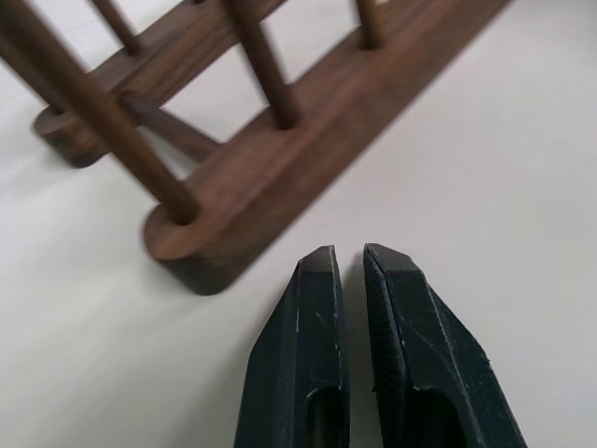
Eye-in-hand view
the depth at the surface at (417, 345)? roughly 64 mm
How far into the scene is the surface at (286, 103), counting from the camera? roughly 115 mm
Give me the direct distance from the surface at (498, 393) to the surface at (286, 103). roughly 86 mm
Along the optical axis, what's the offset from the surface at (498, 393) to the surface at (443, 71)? roughly 87 mm
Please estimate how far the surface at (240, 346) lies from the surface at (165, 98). roughly 145 mm
